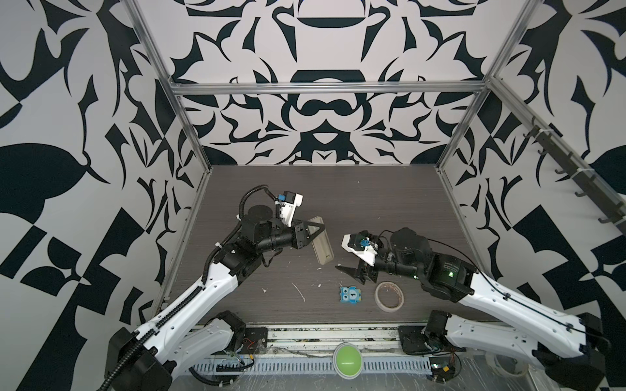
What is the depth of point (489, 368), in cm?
70.9
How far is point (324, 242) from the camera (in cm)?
68.7
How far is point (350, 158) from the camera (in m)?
1.231
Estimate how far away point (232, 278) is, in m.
0.511
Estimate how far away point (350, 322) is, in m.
0.808
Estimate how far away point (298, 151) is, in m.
1.203
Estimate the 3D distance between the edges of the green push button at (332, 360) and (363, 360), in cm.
8.7
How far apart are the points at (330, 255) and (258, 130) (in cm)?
68.2
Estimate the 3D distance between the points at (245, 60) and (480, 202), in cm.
105.8
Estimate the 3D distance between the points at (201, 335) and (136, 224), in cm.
45.5
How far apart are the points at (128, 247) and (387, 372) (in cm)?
85.3
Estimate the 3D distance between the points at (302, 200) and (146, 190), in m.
0.570
